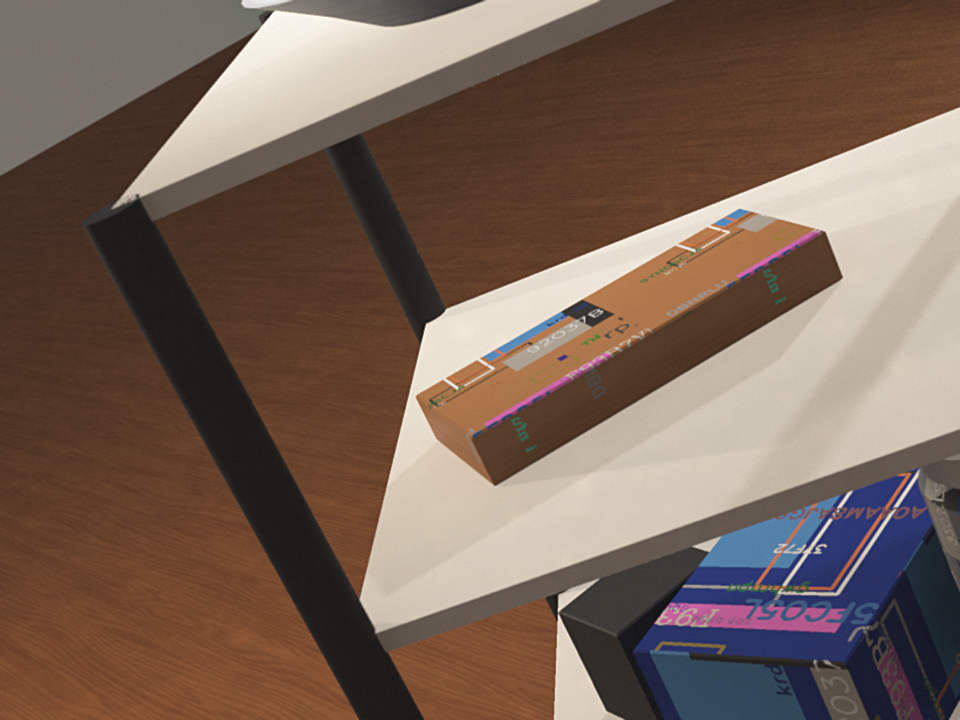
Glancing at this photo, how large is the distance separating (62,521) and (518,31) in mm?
1811

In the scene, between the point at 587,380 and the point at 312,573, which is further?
the point at 587,380

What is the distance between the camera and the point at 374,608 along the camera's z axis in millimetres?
526

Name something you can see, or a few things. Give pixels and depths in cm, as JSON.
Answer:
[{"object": "box", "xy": [626, 341], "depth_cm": 57.6}]

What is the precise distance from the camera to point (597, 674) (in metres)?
0.681

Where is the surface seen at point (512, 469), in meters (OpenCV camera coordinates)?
(0.011, 0.037, 0.567)

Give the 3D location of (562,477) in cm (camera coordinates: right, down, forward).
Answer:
(2.7, 3.9, 55.2)

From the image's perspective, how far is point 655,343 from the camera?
0.576 metres

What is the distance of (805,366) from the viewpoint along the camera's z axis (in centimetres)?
54.8

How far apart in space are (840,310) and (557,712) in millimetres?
234

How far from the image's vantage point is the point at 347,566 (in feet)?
5.475

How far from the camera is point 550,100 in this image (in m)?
3.016

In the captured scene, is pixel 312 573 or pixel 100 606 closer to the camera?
pixel 312 573

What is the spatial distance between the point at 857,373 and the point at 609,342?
92mm

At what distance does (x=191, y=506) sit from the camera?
6.546ft

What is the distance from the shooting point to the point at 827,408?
0.516 meters

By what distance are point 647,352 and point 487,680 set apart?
32.97 inches

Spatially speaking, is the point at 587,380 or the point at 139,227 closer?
the point at 139,227
